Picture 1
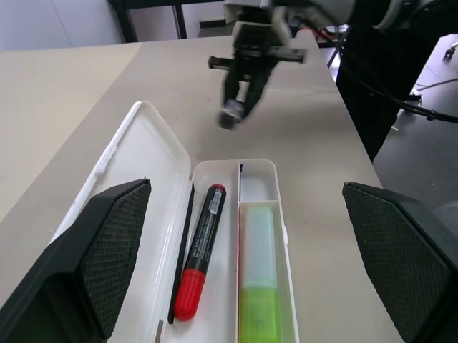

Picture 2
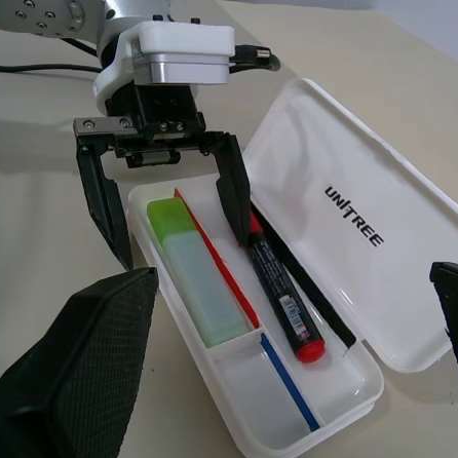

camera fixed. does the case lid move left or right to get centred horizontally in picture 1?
Right.
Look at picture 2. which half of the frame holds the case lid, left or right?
Right.
